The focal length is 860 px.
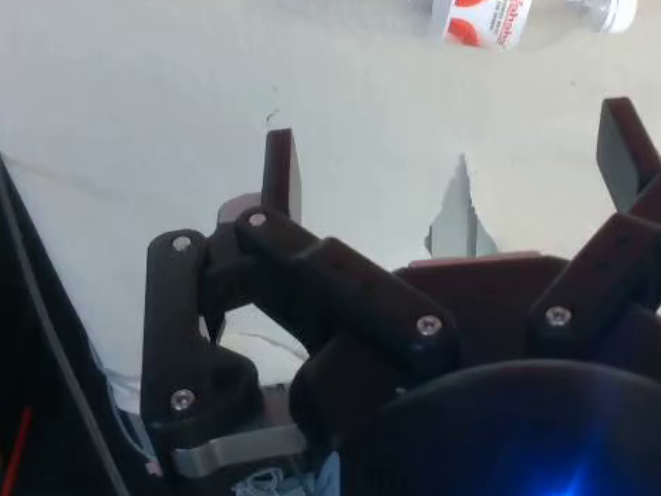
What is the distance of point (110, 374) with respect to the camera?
941mm

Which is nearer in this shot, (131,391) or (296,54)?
(296,54)

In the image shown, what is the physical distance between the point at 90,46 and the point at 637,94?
15.79 inches

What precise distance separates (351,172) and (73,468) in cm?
75.0

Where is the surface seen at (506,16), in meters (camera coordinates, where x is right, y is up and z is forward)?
(0.108, 0.142, 0.530)

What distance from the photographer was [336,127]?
67.4 centimetres

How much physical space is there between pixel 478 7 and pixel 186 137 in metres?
0.264

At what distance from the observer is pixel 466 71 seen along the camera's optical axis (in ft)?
2.077

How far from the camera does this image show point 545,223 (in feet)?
2.451

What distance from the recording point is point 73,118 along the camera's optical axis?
2.207 ft

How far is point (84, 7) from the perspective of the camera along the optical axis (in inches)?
23.64

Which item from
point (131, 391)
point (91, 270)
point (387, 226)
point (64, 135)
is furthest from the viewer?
point (131, 391)

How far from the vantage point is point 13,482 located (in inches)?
48.19

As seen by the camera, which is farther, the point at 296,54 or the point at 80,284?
the point at 80,284

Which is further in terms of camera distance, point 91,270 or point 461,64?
point 91,270

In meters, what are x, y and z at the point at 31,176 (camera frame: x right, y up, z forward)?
(-0.246, 0.059, 0.719)

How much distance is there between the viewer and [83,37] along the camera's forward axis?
618 millimetres

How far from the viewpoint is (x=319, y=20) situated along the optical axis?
604 mm

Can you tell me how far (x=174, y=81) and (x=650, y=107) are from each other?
1.172 ft

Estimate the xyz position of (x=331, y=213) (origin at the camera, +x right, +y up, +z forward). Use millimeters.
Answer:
(1, 29, 743)

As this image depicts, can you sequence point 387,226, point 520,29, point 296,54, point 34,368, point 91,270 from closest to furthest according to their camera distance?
point 520,29 < point 296,54 < point 387,226 < point 91,270 < point 34,368

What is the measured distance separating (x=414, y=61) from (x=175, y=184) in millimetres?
227

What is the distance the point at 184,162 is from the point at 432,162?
20.2 centimetres
